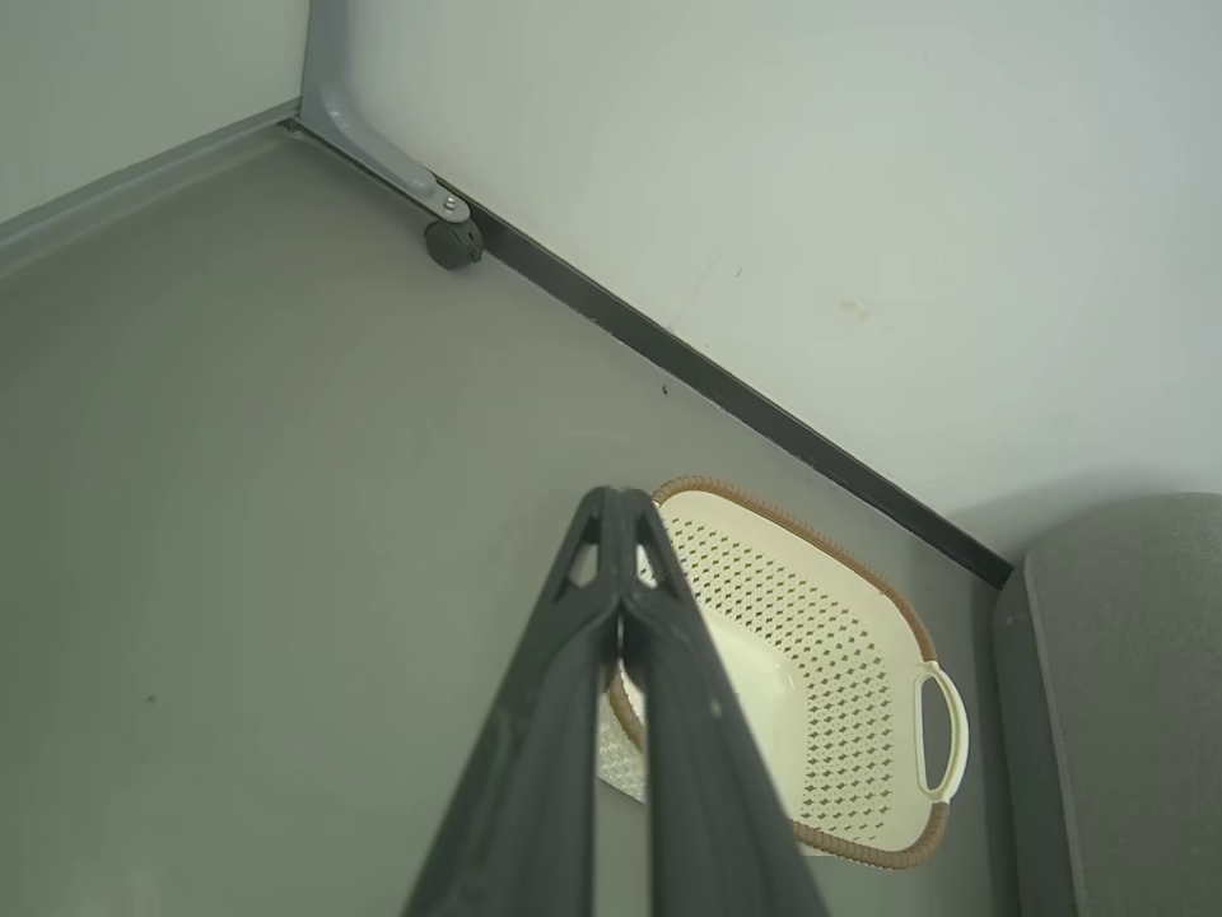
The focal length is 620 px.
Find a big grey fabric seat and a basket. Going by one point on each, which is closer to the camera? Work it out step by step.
Big grey fabric seat: at (1212, 666), depth ~ 52.2 cm
Basket: at (821, 641), depth ~ 60.7 cm
Compare the depths: 52.2 < 60.7
Closer to the camera: big grey fabric seat
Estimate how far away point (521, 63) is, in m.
0.62
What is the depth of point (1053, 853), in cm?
55.6
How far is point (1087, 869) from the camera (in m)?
0.52
